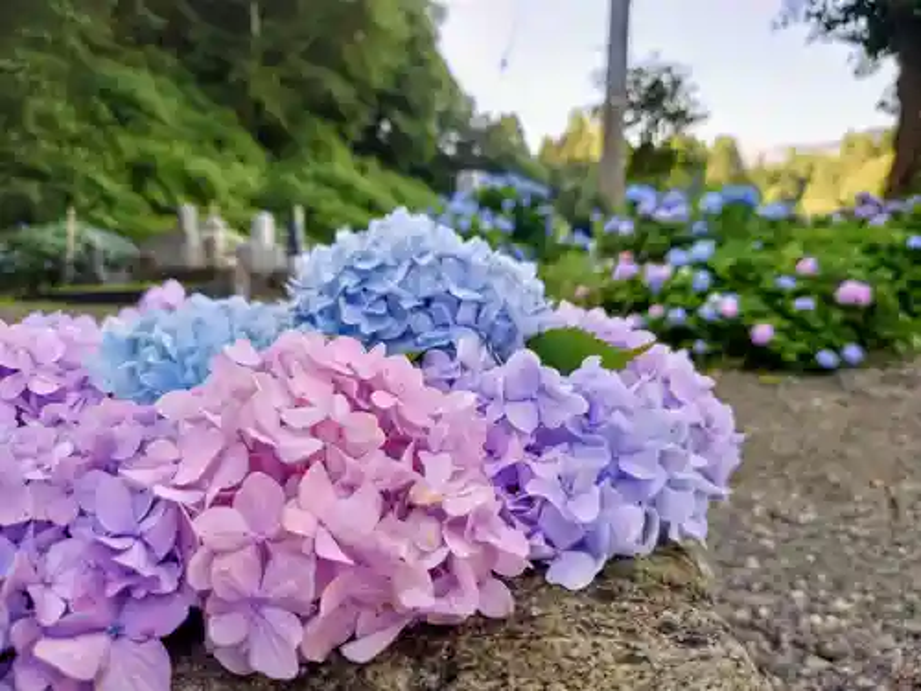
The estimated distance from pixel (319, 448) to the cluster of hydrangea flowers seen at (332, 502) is 1.0 in.
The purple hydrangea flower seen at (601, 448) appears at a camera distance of 31.9 in.
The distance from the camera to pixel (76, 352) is 35.6 in.
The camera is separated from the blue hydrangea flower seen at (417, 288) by 35.3 in.
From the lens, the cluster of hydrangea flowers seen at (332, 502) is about 29.0 in away.
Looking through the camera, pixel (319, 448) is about 29.4 in away.
